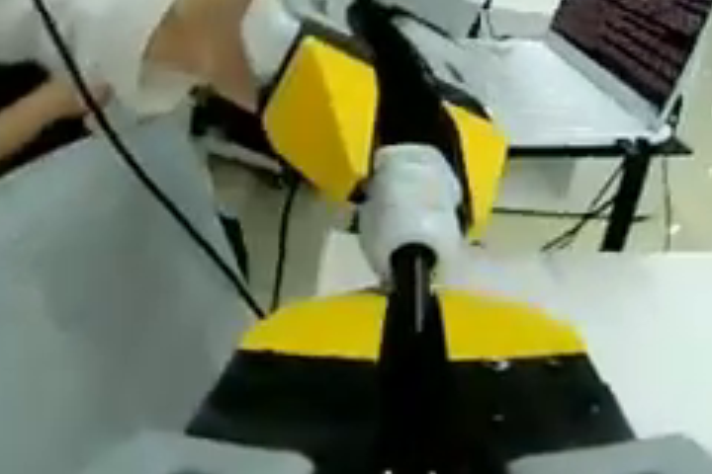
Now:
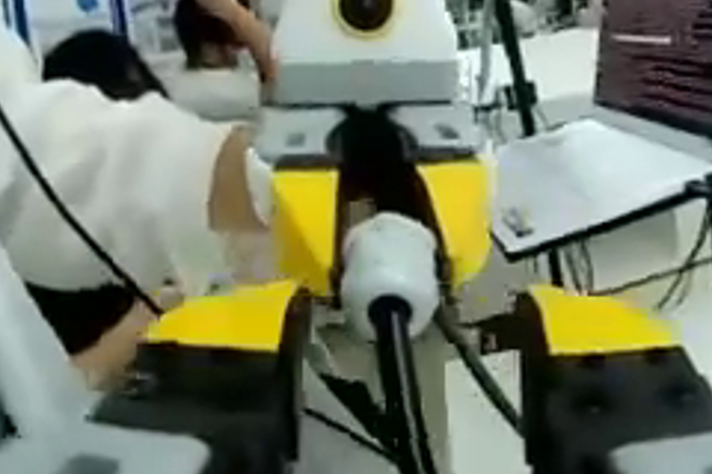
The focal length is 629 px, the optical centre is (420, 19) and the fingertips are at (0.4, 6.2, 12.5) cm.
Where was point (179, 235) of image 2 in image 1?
[103, 44]
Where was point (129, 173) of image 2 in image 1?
out of view
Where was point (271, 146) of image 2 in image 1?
[296, 2]
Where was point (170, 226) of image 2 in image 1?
[97, 32]
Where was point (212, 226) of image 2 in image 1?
[145, 52]
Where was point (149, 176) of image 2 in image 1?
out of view
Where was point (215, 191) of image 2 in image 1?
[167, 19]
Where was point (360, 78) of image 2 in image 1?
out of view
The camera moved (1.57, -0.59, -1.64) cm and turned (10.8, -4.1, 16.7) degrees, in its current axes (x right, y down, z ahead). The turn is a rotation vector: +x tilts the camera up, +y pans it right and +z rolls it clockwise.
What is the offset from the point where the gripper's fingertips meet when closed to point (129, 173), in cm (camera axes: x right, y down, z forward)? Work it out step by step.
Same point in image 1: out of view, so can't triangulate
Depth by eye ≈ 33.0 cm
Right of the camera ≈ -17.0 cm
Down from the camera ≈ 9.0 cm
From the fingertips = (right, down, depth) - fingertips = (-17.0, 9.0, 33.0) - (0.4, 6.2, 12.5) = (-17.4, 2.8, 20.5) cm
Is that point where the fingertips would close? no
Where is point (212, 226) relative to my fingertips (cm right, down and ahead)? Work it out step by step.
Same point in image 1: (145, 52)
Lens distortion: too large to triangulate
Depth by eye ≈ 32.5 cm
Right of the camera ≈ -11.7 cm
Down from the camera ≈ 11.6 cm
From the fingertips = (right, down, depth) - fingertips = (-11.7, 11.6, 32.5) - (0.4, 6.2, 12.5) = (-12.1, 5.4, 20.0) cm
Is that point where the fingertips would close? no
